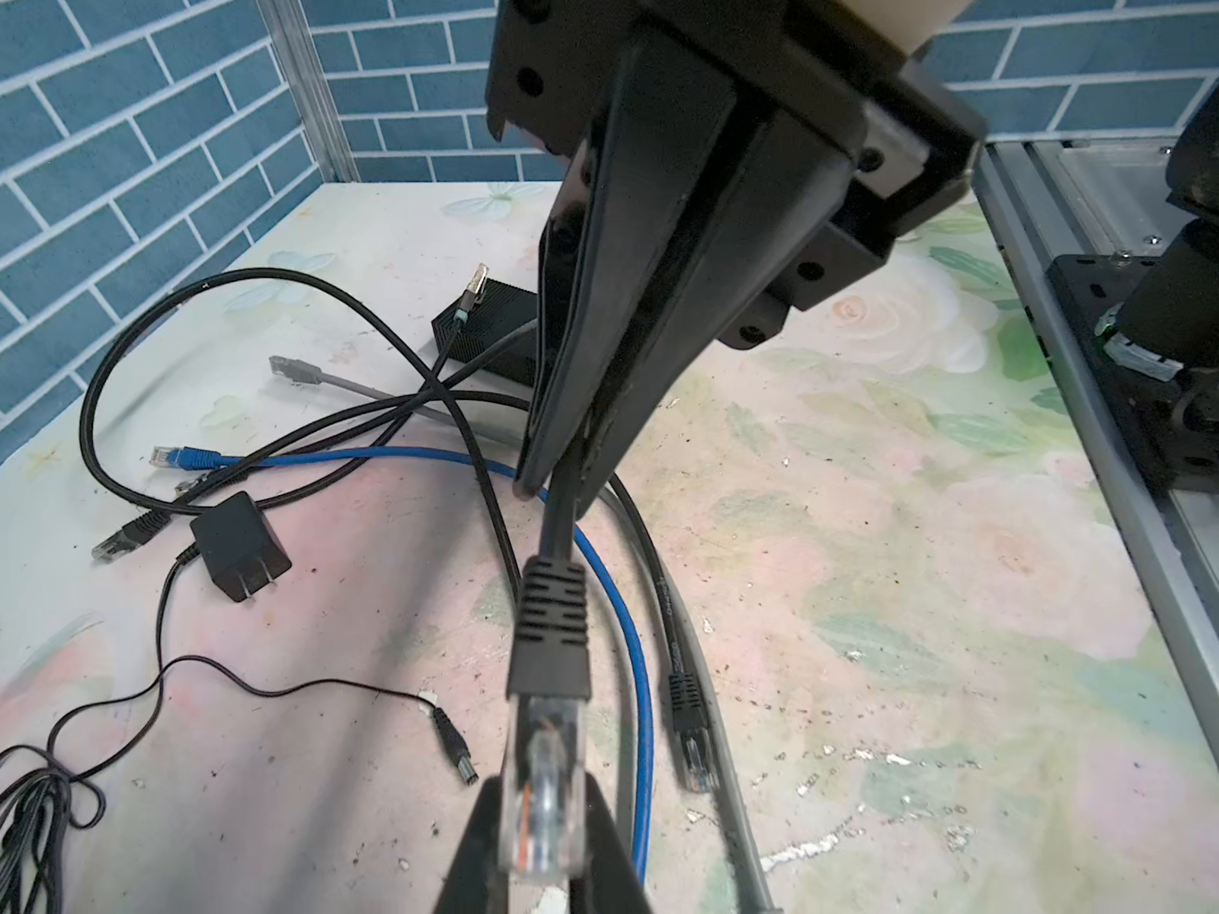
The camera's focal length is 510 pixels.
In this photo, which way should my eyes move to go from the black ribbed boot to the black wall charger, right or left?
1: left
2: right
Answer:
1
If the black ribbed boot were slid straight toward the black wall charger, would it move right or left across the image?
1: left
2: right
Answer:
1
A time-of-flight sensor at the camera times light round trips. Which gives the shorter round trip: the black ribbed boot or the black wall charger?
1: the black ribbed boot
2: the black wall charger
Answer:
1
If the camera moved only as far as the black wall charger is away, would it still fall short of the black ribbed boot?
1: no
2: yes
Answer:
1
